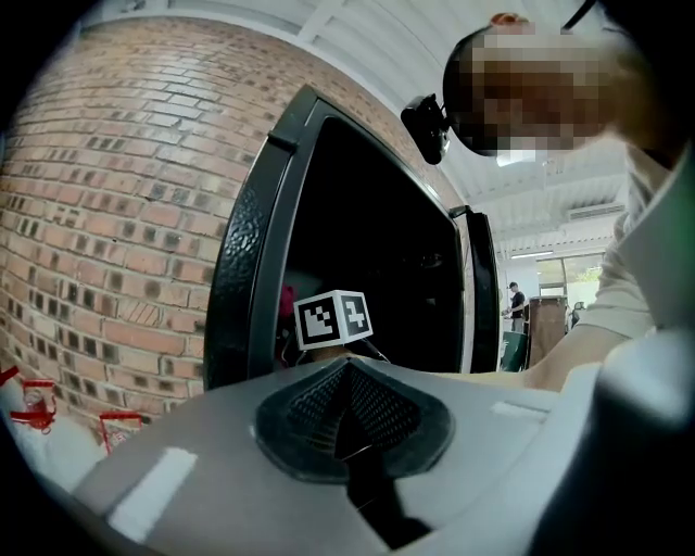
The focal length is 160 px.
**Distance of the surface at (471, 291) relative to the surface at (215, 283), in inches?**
15

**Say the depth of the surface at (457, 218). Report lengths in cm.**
31

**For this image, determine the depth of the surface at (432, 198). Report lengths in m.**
0.24

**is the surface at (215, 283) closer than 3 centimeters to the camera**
no

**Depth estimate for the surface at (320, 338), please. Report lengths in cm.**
19

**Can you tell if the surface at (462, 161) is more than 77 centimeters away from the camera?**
yes

